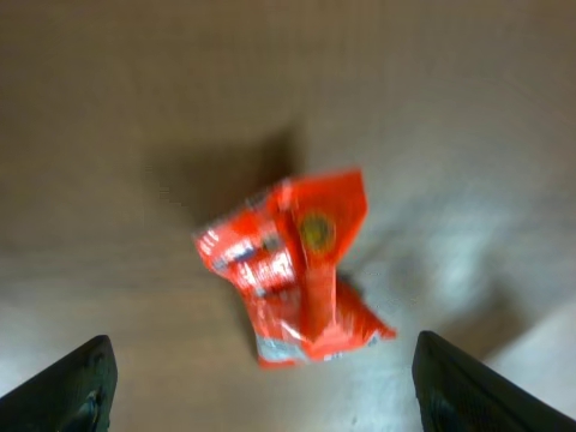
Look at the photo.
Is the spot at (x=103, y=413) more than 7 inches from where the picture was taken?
no
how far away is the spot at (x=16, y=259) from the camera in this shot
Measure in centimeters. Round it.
25 centimeters
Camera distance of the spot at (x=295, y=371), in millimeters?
323 millimeters
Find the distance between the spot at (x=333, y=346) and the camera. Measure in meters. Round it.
0.25 meters
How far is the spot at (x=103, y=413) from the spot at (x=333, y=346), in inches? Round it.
7 inches
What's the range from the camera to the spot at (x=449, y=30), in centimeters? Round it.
24 centimeters
